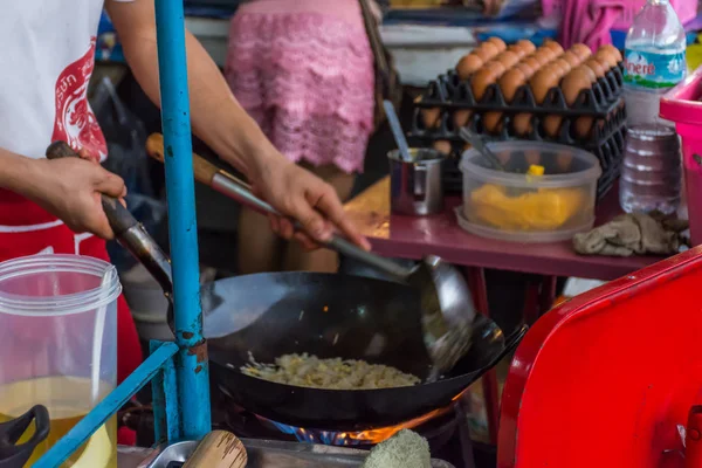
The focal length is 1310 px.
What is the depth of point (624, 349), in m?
1.204
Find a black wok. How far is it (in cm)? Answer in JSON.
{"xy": [321, 335], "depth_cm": 147.7}
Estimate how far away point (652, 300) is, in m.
1.212
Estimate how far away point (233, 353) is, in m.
1.444
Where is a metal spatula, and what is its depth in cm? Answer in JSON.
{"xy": [425, 275], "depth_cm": 147.2}
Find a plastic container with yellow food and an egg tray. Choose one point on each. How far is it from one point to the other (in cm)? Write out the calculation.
Plastic container with yellow food: at (529, 192), depth ≈ 178.1 cm
Egg tray: at (536, 128), depth ≈ 189.4 cm
Offset in the image plane ≈ 10.0 cm
Depth offset = 189.4 − 178.1 = 11.3 cm
Straight-line distance = √(offset in the image plane² + depth offset²) = √(10.0² + 11.3²) = 15.1 cm
